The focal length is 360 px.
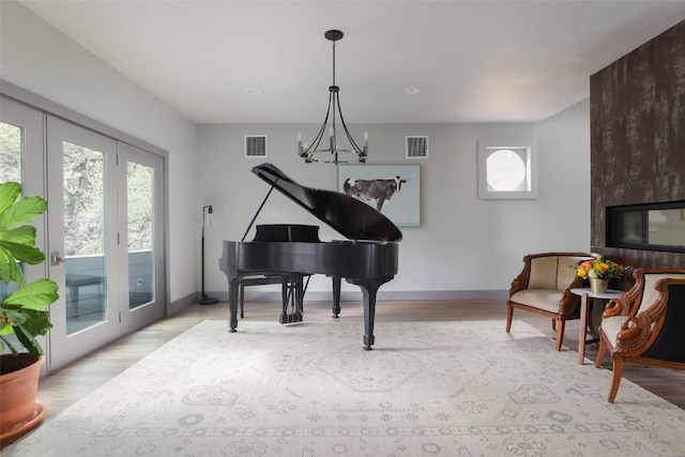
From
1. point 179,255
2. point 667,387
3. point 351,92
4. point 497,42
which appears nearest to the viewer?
point 667,387

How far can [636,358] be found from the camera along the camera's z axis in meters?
2.14

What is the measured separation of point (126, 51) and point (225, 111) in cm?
169

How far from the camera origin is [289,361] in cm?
287

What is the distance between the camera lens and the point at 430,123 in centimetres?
528

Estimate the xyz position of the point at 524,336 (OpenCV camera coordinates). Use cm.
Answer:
(178, 105, 350)

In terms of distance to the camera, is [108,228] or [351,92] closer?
[108,228]

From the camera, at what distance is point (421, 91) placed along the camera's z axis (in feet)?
13.1

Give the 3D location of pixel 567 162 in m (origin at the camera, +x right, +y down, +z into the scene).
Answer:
(3.30, -0.97, 5.25)

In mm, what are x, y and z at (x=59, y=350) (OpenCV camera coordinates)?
(-2194, 946, 2777)

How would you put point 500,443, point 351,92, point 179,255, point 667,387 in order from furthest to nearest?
point 179,255
point 351,92
point 667,387
point 500,443

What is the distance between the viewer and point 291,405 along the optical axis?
85.2 inches

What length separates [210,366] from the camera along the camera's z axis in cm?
276

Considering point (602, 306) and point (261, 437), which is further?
point (602, 306)

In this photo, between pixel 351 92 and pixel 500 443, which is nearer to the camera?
pixel 500 443

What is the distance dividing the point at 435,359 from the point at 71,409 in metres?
2.49

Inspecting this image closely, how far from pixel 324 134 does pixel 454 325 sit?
3.12 m

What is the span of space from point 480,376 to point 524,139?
397 cm

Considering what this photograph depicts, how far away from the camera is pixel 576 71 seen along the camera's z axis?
3.50 meters

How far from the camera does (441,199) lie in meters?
5.29

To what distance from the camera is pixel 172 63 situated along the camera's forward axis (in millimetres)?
3291

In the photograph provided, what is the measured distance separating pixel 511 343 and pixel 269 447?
8.12ft

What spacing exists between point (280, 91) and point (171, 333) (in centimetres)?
282
